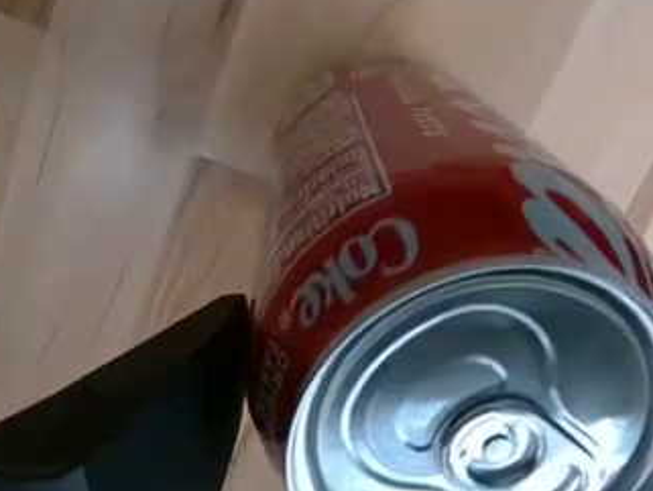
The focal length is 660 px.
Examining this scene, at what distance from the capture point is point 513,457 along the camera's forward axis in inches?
3.49

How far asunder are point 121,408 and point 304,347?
0.070ft

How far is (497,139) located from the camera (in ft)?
0.330

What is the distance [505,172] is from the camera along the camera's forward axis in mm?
86

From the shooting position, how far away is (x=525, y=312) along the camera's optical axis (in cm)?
8.1

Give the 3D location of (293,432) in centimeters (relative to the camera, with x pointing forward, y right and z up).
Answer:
(8.1, -0.4, -2.2)

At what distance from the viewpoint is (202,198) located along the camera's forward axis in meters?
0.196

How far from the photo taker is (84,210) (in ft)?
0.643

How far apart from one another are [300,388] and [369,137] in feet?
0.148

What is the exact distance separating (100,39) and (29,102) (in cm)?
2.6

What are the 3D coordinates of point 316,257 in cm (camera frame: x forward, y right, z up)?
(8.7, -0.1, -0.2)

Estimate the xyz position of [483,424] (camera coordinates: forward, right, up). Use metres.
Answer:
(0.085, 0.021, -0.023)

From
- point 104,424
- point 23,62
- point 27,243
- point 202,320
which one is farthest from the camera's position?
point 27,243

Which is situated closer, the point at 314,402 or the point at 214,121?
the point at 314,402

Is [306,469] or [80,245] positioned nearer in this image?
[306,469]

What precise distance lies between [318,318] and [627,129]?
0.154 m

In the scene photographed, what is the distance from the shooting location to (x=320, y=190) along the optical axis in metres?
0.102

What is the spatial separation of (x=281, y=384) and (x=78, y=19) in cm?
13.2

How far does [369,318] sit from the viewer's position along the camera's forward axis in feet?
0.253

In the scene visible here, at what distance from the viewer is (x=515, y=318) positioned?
8.1 cm

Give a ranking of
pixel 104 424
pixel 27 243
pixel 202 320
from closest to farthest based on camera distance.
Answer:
pixel 104 424, pixel 202 320, pixel 27 243

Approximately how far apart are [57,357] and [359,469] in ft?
0.503

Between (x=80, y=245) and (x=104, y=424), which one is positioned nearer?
(x=104, y=424)
